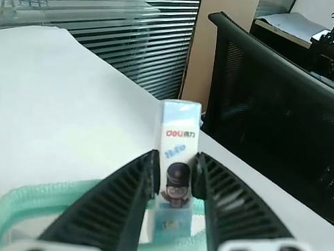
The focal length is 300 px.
- Say how far the eraser at (181, 132) is from the spot at (12, 171). No need to be exact.
- around 30 cm
- The eraser at (181, 132) and the spot at (12, 171): which one is nearer to the camera?
- the eraser at (181, 132)
- Tell me how far into the scene the spot at (187, 135) sits, measured from the camera. No need to be exact.
- around 14 cm
- I want to know how far the spot at (124, 88) is from the camera. No need to be exact.
- around 56 cm
- Any idea how far the spot at (168, 190) is from the spot at (124, 88)? No need to be exact.
- around 44 cm
- Find the distance between the spot at (168, 190) and the camera. No need to be exact.
- around 14 cm
- What depth does the camera see the spot at (168, 233) at? No need to be exact.
- around 14 cm
- How far off is the spot at (67, 154) from whoever took this picture? No need to be exact.
- around 41 cm
